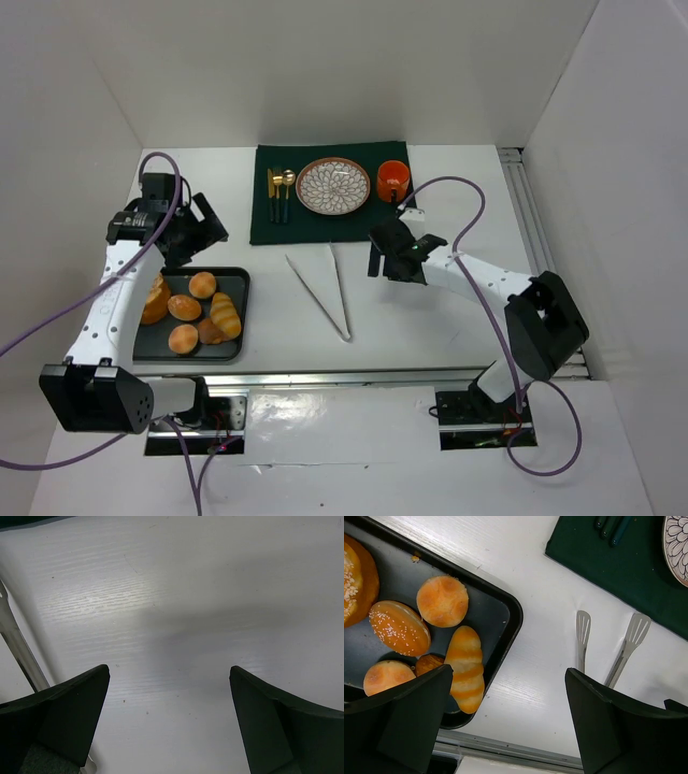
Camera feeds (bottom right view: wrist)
Measured at the fingertips, my distance to the loaf @ (357, 580) is 179 mm.
The lateral shift required before the jaws line up with the ridged roll @ (466, 668) is 63 mm to the left.
With respect to the fingers, the seeded bun @ (399, 627) is located on the left.
In the pointing direction, the distance still to close between the jaws and the tray @ (491, 615) is 161 mm.
The approach-axis offset between the TCP and the ridged roll @ (466, 668) is 81 mm.
Compared with the fingertips, the green placemat @ (612, 564) sits off to the side by 162 mm to the right.
Only counting the approach direction, the seeded bun @ (399, 627) is forward of the fingertip plane by 97 mm.
